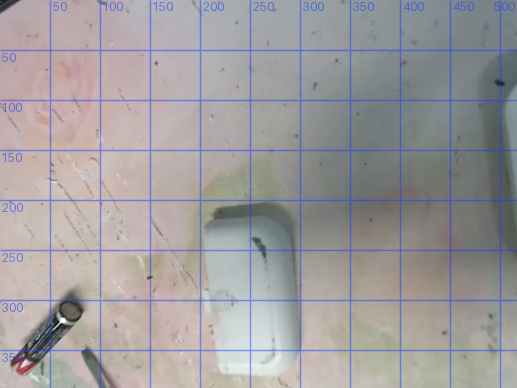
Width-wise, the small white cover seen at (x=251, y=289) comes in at 3.2 centimeters.
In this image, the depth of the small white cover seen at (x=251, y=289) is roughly 14.7 centimeters.
